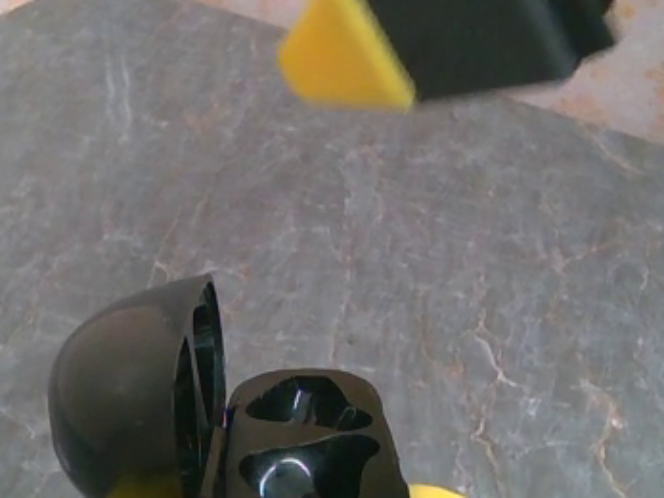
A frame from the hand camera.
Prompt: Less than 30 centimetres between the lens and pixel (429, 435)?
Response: No

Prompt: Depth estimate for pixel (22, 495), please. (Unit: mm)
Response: 346 millimetres

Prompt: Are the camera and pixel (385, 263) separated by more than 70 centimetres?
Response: No

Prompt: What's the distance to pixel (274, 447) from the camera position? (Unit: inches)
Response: 3.2 inches

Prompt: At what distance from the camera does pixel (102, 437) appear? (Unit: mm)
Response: 68 millimetres

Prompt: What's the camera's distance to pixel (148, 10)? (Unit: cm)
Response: 76.2 centimetres

